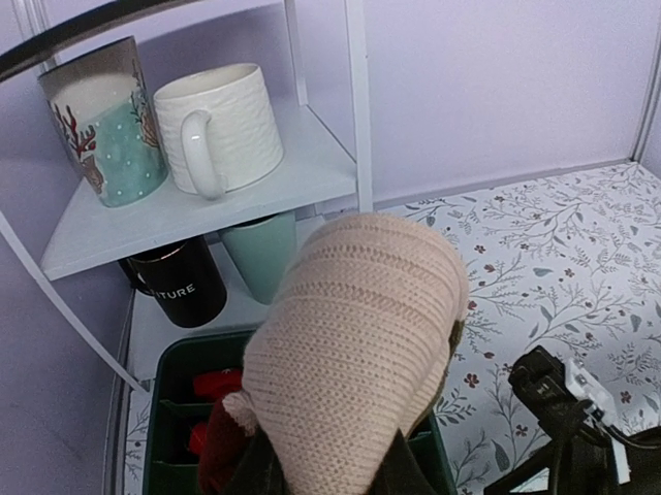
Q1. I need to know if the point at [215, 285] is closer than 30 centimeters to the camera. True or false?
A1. False.

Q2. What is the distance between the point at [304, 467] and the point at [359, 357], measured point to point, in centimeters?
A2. It comes to 2.5 centimeters.

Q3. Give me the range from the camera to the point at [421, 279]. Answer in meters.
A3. Roughly 0.082 meters from the viewpoint.

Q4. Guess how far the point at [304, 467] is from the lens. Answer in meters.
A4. 0.059 meters from the camera.

